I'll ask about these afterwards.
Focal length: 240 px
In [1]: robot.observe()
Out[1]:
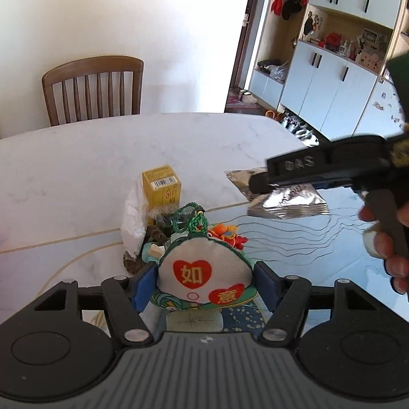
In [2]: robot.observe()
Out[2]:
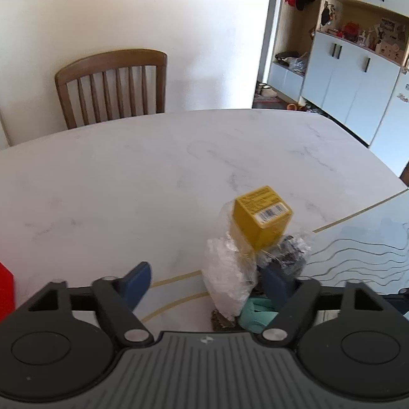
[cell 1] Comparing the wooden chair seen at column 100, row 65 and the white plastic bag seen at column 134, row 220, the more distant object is the wooden chair.
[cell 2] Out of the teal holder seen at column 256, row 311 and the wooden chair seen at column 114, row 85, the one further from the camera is the wooden chair.
